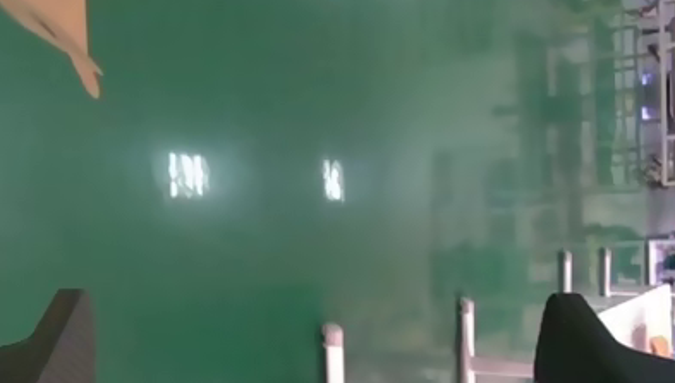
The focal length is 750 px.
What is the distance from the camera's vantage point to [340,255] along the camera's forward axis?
174.2cm

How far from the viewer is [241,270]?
145.1cm

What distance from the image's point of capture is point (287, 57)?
63.90 inches

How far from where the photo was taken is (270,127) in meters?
1.556

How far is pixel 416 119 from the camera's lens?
206.8cm

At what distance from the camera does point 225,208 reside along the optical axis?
142.6 cm

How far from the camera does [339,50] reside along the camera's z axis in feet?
5.834

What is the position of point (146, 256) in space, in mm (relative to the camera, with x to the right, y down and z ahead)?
(-327, 111, 1256)

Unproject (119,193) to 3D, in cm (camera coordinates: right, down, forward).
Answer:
(-36.0, 0.3, 121.7)

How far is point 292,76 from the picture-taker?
1633mm

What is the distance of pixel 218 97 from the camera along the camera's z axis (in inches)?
56.57

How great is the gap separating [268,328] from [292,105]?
47.8 cm

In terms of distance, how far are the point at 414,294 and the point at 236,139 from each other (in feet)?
2.552

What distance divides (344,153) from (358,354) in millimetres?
477

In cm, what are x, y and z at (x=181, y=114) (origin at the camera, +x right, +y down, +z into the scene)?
(-28.3, -13.8, 135.2)
